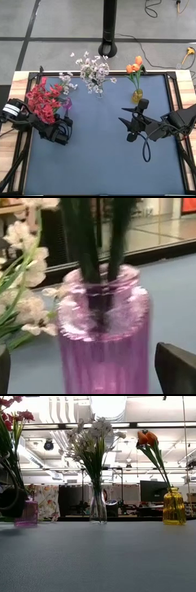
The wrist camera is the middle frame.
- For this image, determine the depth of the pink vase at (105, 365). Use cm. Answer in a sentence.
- The pink vase at (105, 365) has a depth from the camera of 10.2 centimeters.
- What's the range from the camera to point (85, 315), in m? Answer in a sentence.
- The depth of point (85, 315) is 0.105 meters.
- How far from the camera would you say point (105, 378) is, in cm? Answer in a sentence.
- The depth of point (105, 378) is 10.4 centimeters.
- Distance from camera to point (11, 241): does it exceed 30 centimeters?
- no
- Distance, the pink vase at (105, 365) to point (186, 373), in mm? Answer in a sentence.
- The vector from the pink vase at (105, 365) to point (186, 373) has a length of 29 millimeters.
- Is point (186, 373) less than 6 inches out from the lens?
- yes
